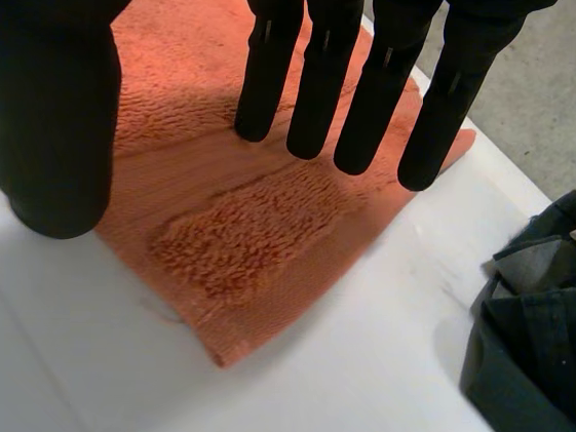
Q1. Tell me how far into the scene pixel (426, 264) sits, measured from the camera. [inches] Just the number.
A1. 7.6

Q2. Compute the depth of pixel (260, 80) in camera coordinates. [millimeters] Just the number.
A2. 144

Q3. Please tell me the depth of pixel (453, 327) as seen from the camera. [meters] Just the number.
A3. 0.169

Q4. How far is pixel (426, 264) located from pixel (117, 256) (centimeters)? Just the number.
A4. 14.3

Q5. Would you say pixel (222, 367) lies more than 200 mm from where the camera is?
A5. no

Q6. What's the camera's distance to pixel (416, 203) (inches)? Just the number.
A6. 9.1

